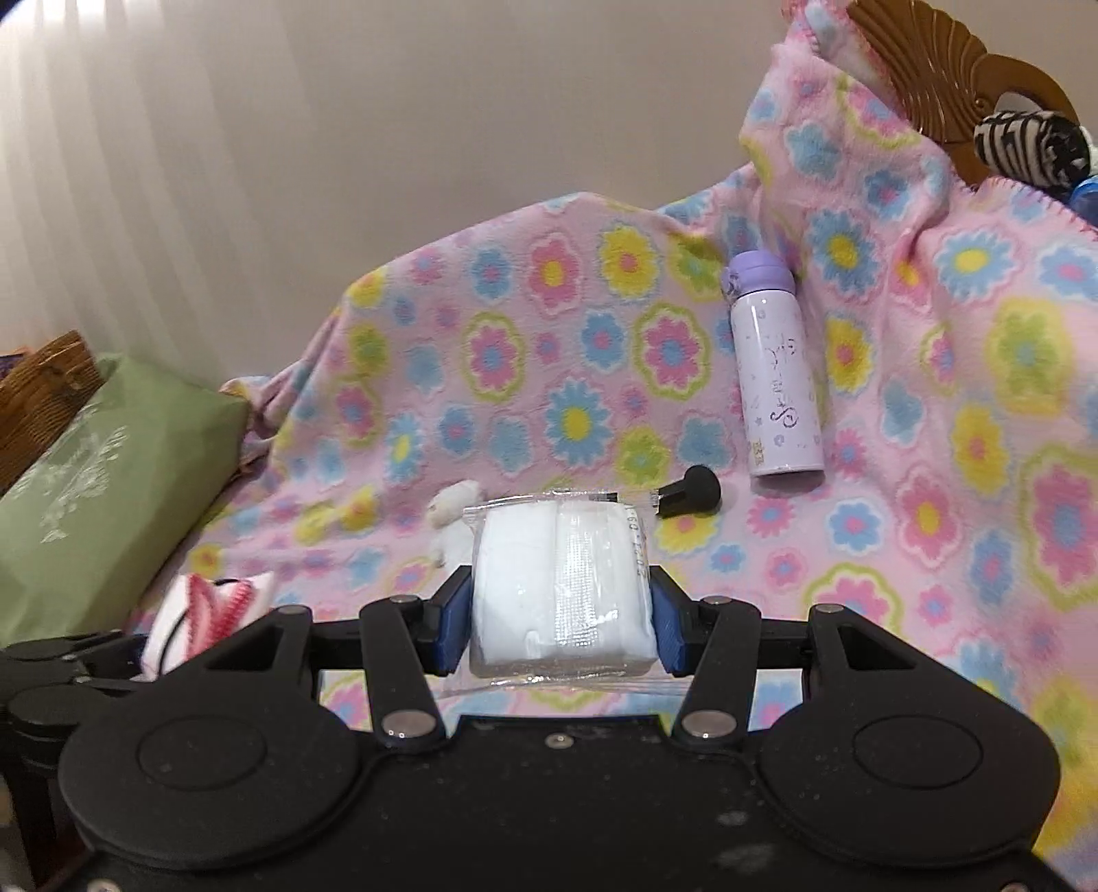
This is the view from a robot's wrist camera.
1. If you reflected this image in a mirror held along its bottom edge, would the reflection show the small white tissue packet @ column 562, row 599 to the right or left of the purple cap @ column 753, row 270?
left
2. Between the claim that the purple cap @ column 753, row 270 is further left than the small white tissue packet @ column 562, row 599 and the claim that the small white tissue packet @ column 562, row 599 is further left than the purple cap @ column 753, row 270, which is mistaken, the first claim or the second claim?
the first claim
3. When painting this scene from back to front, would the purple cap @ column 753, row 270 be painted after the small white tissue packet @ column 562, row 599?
no
